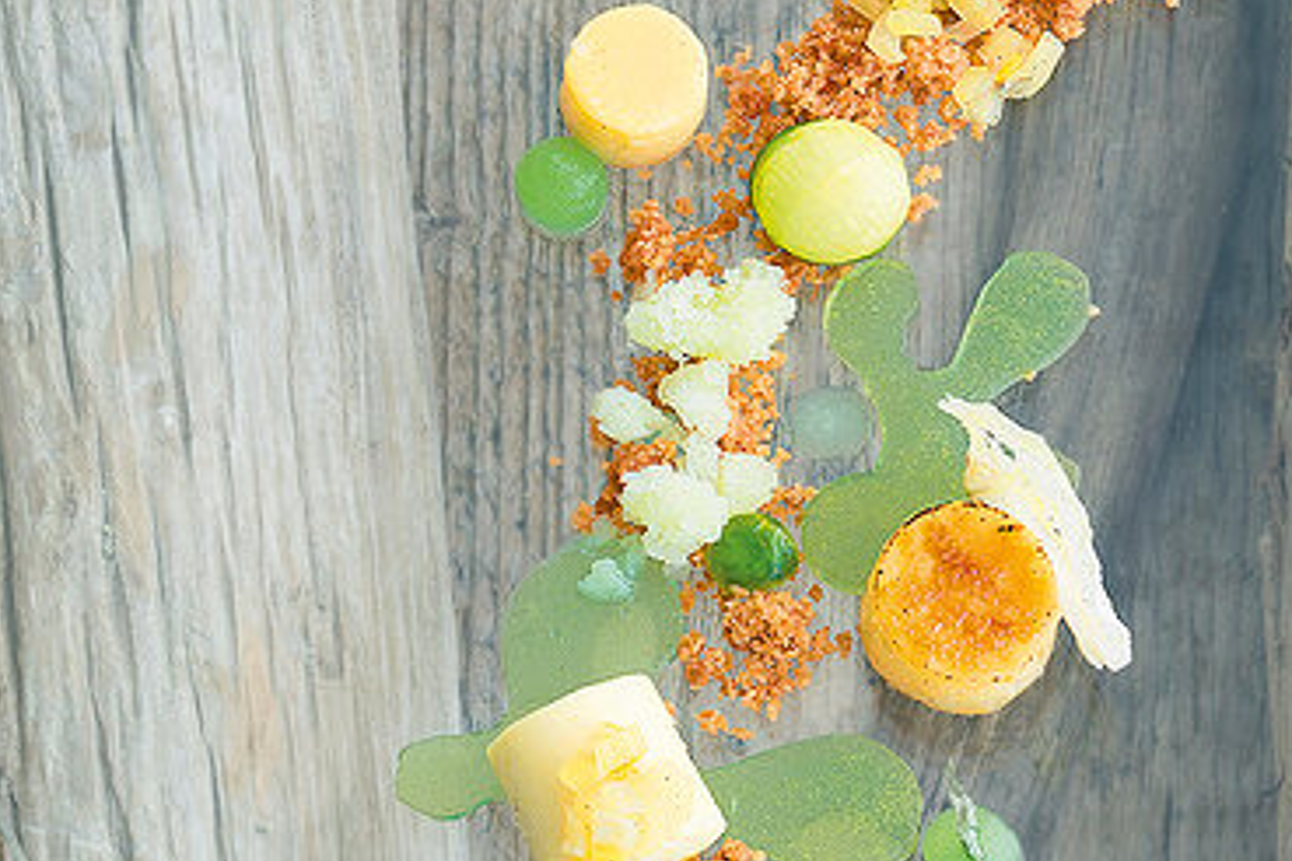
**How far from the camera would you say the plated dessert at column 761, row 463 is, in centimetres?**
46.5 centimetres

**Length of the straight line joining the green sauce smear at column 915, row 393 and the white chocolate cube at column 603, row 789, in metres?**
0.056 metres

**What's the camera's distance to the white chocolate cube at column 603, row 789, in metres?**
0.445 metres

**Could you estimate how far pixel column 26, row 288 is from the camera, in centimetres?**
46.9 centimetres

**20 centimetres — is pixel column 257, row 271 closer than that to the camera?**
no

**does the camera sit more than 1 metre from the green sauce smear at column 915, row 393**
no

